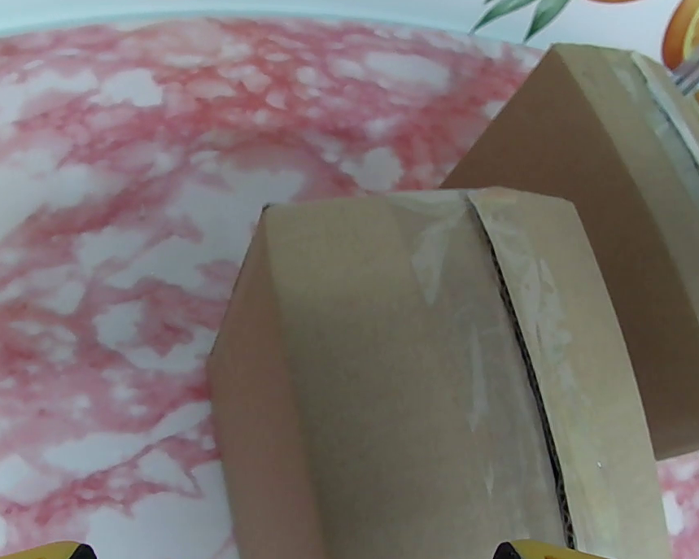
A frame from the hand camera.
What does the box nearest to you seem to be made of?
It seems to be made of cardboard.
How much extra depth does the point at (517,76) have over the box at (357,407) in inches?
Approx. 15.0 inches.
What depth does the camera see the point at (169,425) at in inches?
Approx. 11.0 inches.
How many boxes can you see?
Two boxes.
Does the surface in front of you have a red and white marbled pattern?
Yes, the surface has a red and white marbled pattern.
